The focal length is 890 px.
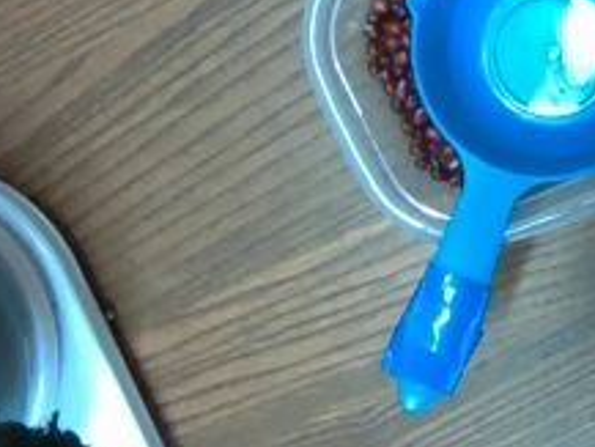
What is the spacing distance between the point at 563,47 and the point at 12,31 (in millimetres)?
247

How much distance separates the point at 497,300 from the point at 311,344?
3.33 inches

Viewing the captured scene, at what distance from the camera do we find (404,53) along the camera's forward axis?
0.304 metres

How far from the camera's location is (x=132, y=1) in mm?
398

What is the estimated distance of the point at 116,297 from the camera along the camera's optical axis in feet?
1.401

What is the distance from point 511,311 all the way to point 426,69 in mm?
127

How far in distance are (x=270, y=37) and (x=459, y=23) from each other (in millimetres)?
102

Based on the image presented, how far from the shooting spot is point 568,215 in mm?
287

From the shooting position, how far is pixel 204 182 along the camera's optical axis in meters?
0.403

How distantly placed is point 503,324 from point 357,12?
15.1 cm

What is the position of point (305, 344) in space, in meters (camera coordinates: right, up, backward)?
(0.006, -0.052, -0.402)

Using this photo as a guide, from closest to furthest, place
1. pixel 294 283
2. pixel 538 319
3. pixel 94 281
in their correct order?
pixel 538 319 → pixel 294 283 → pixel 94 281

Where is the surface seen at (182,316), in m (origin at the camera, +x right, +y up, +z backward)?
(-0.048, -0.040, -0.418)

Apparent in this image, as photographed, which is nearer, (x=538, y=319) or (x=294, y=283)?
(x=538, y=319)

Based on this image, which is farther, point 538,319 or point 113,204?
point 113,204

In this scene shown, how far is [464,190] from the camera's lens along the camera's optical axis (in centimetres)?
28.7

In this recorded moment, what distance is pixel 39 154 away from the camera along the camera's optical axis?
1.397 ft

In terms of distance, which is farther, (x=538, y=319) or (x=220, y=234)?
(x=220, y=234)

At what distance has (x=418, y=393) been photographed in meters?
0.305

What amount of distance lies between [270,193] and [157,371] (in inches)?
3.86

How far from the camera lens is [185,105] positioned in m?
0.399

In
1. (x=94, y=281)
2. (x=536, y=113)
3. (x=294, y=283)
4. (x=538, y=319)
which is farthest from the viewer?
(x=94, y=281)

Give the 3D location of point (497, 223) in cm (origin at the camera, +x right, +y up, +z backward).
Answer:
(6.5, 0.0, -28.7)
